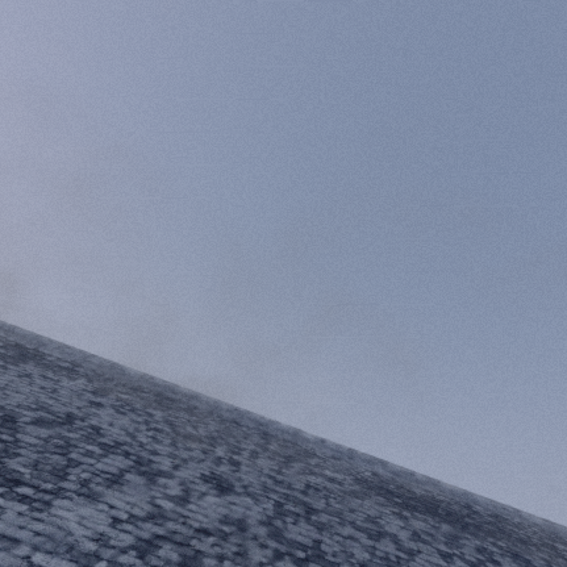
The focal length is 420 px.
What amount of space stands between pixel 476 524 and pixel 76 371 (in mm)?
8093

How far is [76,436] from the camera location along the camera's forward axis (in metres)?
6.55

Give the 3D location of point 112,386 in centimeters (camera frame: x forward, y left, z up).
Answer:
(872, 327, -202)

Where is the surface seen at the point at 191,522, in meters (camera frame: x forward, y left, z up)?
(5.31, 1.06, -2.89)

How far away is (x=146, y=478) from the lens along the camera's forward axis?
19.6 feet

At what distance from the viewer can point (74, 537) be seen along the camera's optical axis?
461cm

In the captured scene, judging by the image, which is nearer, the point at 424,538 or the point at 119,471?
the point at 119,471

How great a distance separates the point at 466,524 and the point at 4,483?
693cm

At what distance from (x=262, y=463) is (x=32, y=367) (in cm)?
474

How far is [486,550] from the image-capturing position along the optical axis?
21.4 feet

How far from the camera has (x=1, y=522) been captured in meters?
4.56

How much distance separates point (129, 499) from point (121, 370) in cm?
418

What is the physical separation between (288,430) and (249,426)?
2.69 feet

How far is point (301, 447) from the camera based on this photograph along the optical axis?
8366 mm

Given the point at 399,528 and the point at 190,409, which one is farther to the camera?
the point at 190,409

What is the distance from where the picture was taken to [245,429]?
8466 mm

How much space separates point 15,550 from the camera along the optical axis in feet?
14.0

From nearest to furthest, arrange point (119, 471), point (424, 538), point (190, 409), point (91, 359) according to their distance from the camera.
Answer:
point (119, 471) < point (424, 538) < point (190, 409) < point (91, 359)

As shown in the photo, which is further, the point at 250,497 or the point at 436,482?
the point at 436,482

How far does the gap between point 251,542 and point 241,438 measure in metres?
2.83

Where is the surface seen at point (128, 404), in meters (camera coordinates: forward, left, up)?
(8.12, 2.77, -2.22)

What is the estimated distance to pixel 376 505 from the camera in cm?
697

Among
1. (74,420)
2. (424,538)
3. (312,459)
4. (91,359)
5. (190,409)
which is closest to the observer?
(424,538)
